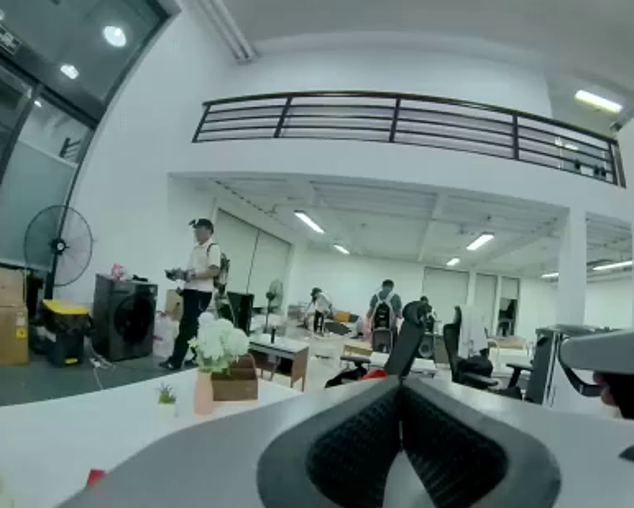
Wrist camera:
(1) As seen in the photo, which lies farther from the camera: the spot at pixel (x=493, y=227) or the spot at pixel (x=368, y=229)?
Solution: the spot at pixel (x=368, y=229)
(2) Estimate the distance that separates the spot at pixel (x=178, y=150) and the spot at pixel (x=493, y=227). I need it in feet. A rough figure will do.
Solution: 17 feet
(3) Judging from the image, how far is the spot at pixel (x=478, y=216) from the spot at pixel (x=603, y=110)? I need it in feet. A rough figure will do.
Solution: 11 feet
